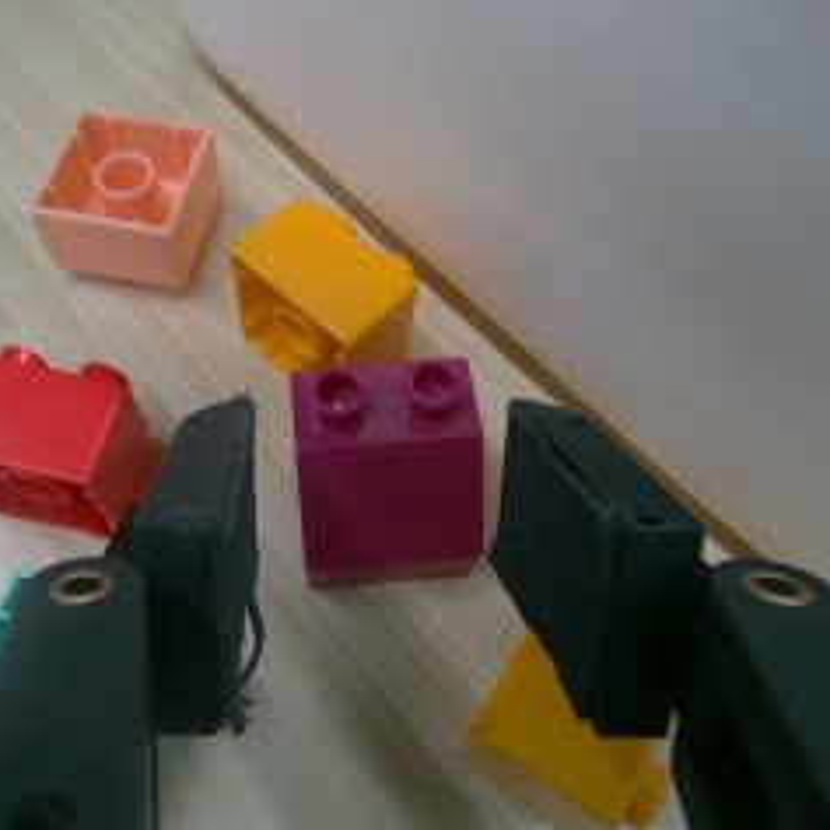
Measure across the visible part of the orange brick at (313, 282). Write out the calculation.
Real span ≈ 3.7 cm
Endpoints: (234, 293), (415, 269)
Span in the image = √((415 - 234)² + (293 - 269)²) = 183 px
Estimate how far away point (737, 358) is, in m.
0.109
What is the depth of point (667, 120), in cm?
9.4
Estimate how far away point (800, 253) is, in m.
0.090
